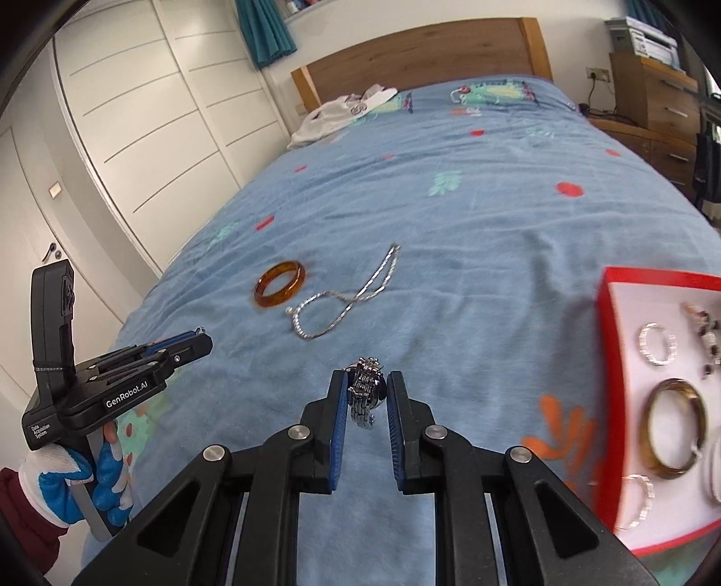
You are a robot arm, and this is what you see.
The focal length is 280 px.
Question: Give me the depth of point (358, 105).
Answer: 42.9 inches.

Question: Based on this photo, what's the distance between point (358, 105) and point (304, 189)?
Answer: 33.9 inches.

Question: what depth is point (253, 139) at
Answer: 57.5 inches.

Question: What's the range from the camera to point (304, 189)?
Answer: 23.7 inches.

